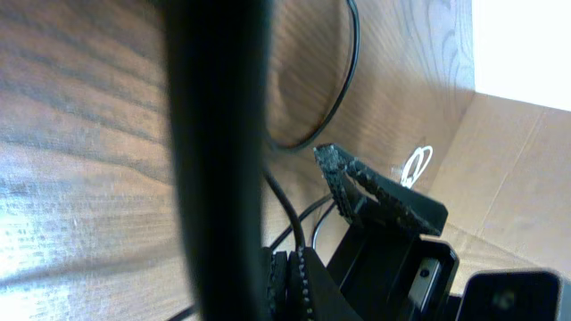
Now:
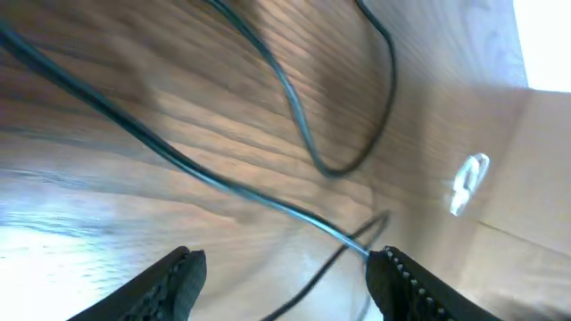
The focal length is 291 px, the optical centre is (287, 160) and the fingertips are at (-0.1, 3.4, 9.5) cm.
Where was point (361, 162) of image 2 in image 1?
[311, 139]
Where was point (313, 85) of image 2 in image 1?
[276, 53]
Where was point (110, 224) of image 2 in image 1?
[24, 183]
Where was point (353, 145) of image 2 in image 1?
[307, 121]
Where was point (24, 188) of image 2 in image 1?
out of view
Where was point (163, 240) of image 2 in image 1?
[93, 206]
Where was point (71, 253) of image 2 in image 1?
out of view
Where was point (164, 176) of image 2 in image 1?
[97, 133]
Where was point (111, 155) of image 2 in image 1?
[30, 102]
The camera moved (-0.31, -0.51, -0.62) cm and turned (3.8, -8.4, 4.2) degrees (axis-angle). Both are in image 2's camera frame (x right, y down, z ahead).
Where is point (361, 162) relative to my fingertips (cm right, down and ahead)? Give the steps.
Match in image 1: (311, 139)
Lens distortion: small
With the camera's turn undone = (311, 139) rotated by (-3.8, 8.4, -4.2) degrees = (354, 155)
Disparity in x = 354 - 361 = -7 px, too small to triangulate
Depth ≈ 25.9 cm
Right of the camera = (x - centre x) · depth / focal length = (361 - 287) · 25.9 / 291 = 6.6 cm
Down from the camera = (y - centre y) · depth / focal length = (162 - 160) · 25.9 / 291 = 0.2 cm
From the fingertips = (right, down, depth) - fingertips = (6.6, 0.2, 25.9) - (-0.1, 3.4, 9.5) = (6.7, -3.2, 16.4) cm
Between the fingers? no
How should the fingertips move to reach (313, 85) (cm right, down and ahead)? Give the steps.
Match in image 1: (276, 53)
Lens distortion: small
With the camera's turn undone = (276, 53) rotated by (-3.8, 8.4, -4.2) degrees = (312, 74)
Disparity in y = 74 - 85 = -11 px
Pixels from centre = 74 - 160 = -86 px
Depth = (focal length · move down - pixels from centre · move ahead) / disparity = (291 · (-0.51) - (-86) · (-0.62)) / (-11) = (-148.41 - 53.32) / (-11) = -201.73 / (-11) = 18.3 cm
Right of the camera = (x - centre x) · depth / focal length = (313 - 287) · 18.3 / 291 = 1.6 cm
Down from the camera = (y - centre y) · depth / focal length = (85 - 160) · 18.3 / 291 = -4.7 cm
From the fingertips = (right, down, depth) - fingertips = (1.6, -4.7, 18.3) - (-0.1, 3.4, 9.5) = (1.7, -8.1, 8.8) cm
Between the fingers? no
